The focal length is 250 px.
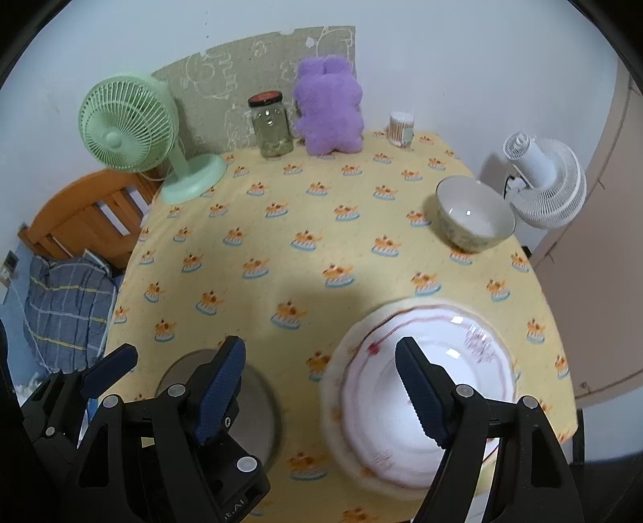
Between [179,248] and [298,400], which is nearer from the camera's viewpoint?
[298,400]

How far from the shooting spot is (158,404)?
63 millimetres

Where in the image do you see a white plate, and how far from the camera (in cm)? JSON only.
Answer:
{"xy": [462, 362], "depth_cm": 21.6}

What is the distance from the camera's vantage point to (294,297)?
308 millimetres

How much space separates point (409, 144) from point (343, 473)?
60.2cm

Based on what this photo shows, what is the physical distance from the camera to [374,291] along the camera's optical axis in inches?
11.90

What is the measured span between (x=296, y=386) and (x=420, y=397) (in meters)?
0.19

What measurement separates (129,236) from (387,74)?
3.097ft

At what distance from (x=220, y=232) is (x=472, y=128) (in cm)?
69.7

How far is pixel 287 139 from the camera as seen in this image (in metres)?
0.47

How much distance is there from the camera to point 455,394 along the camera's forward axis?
0.07 metres

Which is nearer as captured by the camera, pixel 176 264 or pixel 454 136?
pixel 176 264

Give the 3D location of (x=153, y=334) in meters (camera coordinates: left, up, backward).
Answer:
(0.242, -0.086, -0.294)

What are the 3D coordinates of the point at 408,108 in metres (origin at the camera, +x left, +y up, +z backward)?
(-0.217, 0.409, -0.480)

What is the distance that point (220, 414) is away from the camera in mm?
80

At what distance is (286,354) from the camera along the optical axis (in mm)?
271

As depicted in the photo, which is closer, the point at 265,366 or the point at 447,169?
the point at 265,366

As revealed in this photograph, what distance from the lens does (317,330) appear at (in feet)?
0.93
